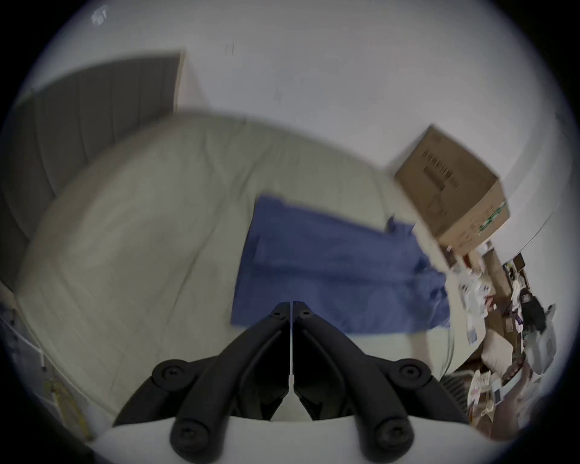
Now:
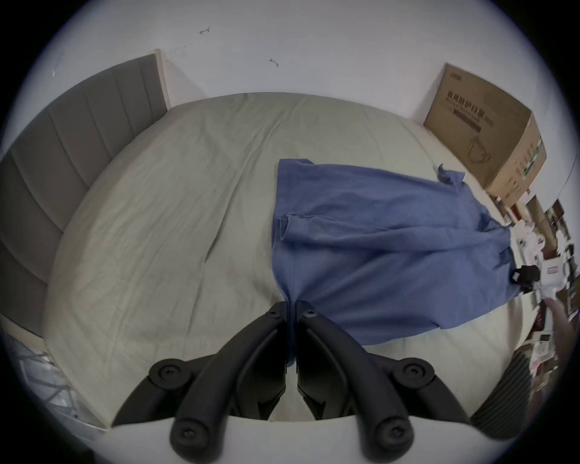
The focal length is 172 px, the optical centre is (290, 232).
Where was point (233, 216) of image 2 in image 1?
[219, 229]
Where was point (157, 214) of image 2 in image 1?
[157, 212]
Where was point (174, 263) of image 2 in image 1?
[169, 255]
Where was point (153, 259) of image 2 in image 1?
[150, 248]
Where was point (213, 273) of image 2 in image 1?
[200, 268]
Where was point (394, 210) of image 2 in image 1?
[338, 247]
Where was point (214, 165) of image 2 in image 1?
[209, 184]
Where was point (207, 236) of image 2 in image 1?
[198, 240]
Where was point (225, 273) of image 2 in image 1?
[209, 269]
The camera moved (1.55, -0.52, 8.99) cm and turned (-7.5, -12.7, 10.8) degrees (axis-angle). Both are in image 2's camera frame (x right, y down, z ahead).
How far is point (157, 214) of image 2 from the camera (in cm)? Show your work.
In image 1: (157, 212)
Lens distortion: too large to triangulate
Depth by eye ≈ 22.4 cm
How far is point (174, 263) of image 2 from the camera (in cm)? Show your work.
In image 1: (169, 255)
Lens distortion: too large to triangulate
Depth by eye ≈ 18.4 cm
